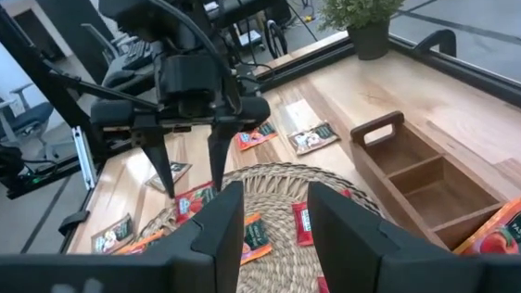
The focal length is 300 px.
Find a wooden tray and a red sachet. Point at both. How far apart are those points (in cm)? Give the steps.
Wooden tray: at (438, 201), depth ~ 32.3 cm
Red sachet: at (298, 207), depth ~ 39.2 cm
Offset in the image plane ~ 14.1 cm
Depth offset = 39.2 - 32.3 = 6.9 cm
Total distance = sqrt(offset in the image plane**2 + depth offset**2) = sqrt(14.1**2 + 6.9**2) = 15.7 cm
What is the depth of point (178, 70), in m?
0.275
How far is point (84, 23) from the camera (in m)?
3.438
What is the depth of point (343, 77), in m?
0.641
